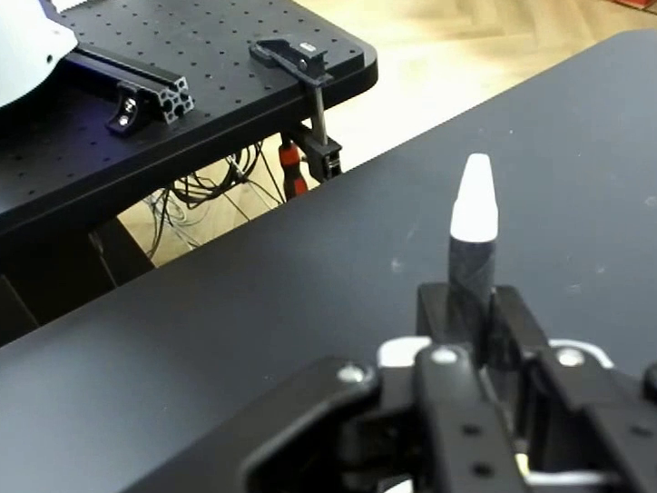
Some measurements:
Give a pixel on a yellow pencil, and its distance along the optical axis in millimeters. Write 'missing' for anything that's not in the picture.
missing
Give a pixel on a slim pen, and its distance along the optical axis in millimeters. Write 'missing' for anything that's not in the picture.
(475, 224), 156 millimeters
Is it the spot at pixel (504, 22) or the spot at pixel (465, 236) that's farther from the camera?
The spot at pixel (504, 22)
Measure the straight-line distance from the spot at pixel (297, 116) to the spot at pixel (63, 331).
269 millimeters
